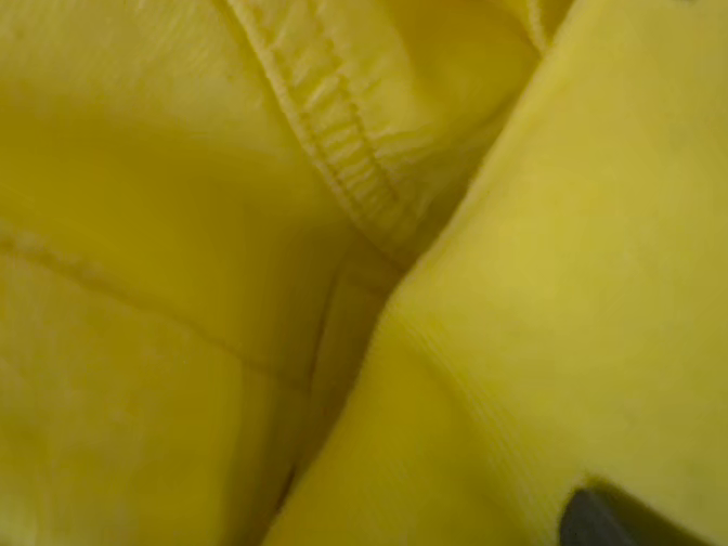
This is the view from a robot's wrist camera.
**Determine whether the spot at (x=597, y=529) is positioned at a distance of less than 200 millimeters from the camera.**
yes

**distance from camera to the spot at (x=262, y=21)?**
96 millimeters

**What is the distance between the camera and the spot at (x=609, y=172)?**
101 millimeters

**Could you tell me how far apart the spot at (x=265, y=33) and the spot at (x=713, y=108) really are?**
56 millimeters

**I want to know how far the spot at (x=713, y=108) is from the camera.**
101 millimeters

